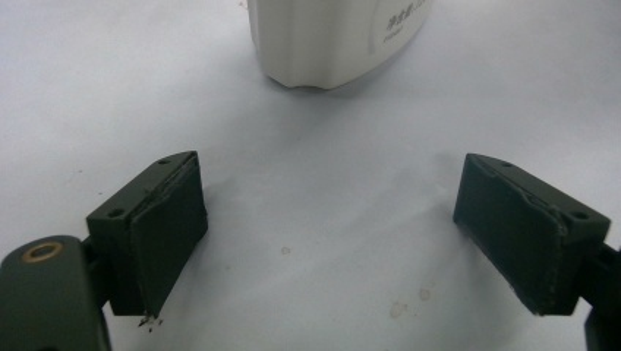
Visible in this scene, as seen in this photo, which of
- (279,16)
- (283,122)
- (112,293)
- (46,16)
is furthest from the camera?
(46,16)

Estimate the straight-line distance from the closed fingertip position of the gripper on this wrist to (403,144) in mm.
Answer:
31

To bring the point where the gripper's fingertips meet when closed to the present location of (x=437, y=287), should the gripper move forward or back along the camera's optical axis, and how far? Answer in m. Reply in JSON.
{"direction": "back", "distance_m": 0.019}

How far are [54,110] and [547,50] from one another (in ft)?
0.66

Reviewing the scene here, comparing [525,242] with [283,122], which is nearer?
[525,242]

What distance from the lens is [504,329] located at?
0.09 metres

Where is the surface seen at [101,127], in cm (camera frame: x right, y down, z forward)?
(-7.7, -1.8, 11.6)

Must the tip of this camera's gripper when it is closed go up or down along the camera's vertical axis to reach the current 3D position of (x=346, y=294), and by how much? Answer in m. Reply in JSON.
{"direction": "down", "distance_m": 0.028}

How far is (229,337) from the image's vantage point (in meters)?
0.09

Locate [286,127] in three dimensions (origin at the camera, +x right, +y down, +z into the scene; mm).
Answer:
(-9, -18, 117)

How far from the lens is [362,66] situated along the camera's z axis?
0.390 feet

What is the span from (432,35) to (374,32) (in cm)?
4.8

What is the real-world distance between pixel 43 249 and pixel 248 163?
61 millimetres

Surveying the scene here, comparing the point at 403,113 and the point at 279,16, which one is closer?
the point at 279,16

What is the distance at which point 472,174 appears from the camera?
81 millimetres

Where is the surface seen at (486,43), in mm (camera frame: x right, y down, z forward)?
(77, -58, 138)

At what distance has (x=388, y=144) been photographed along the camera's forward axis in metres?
0.12

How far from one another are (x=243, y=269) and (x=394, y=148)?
0.07m

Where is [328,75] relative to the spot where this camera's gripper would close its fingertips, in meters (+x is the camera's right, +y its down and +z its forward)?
(-0.003, -0.044, 0.002)

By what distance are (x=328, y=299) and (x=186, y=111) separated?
0.275 ft

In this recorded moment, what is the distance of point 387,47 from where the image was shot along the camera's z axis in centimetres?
11.9

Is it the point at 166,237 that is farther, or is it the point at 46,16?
the point at 46,16

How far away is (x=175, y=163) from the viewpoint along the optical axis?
0.08 m

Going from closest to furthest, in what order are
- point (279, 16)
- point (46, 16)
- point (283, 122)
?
point (279, 16)
point (283, 122)
point (46, 16)

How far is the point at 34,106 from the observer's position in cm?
11.9

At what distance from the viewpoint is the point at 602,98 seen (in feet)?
0.41

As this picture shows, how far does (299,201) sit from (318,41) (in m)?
0.05
